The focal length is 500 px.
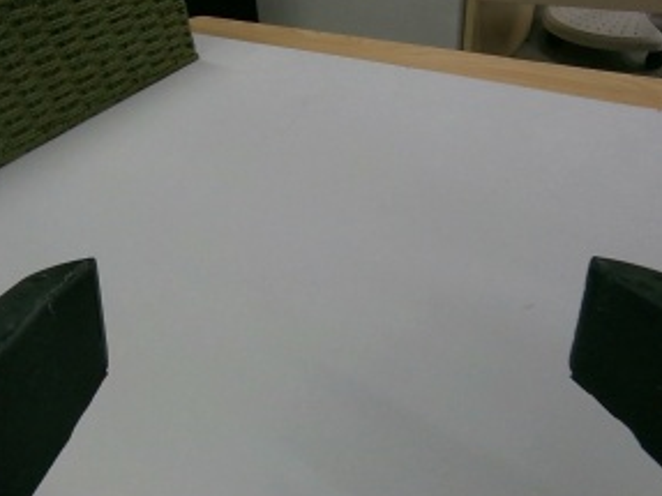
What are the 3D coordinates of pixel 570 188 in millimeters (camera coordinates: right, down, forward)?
(147, -37, 319)

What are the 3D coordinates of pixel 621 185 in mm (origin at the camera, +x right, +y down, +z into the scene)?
(175, -38, 316)

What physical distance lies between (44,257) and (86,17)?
236 millimetres

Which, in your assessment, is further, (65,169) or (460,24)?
(460,24)

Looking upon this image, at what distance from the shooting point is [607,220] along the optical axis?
11.62 inches

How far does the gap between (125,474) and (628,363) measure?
0.196 m

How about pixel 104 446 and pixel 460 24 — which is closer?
pixel 104 446

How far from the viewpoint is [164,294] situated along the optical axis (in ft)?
0.921

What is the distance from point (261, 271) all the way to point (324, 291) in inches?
1.59

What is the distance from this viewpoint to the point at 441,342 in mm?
244

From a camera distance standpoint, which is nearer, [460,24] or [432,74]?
[432,74]

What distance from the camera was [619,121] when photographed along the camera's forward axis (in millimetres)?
367

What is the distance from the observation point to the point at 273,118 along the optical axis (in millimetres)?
421

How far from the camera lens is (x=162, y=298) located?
279 mm

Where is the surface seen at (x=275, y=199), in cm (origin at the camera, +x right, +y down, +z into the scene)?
(-3.8, -3.3, 33.8)

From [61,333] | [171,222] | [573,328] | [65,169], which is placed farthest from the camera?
[65,169]

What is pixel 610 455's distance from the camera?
20.0cm

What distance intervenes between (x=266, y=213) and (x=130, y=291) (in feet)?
0.325

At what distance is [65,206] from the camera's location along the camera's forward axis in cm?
35.4

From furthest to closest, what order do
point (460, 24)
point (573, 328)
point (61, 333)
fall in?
point (460, 24) → point (573, 328) → point (61, 333)

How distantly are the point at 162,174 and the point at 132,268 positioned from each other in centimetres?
10.1

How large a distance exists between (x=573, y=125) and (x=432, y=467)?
0.274m

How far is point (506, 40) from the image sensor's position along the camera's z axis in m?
1.696
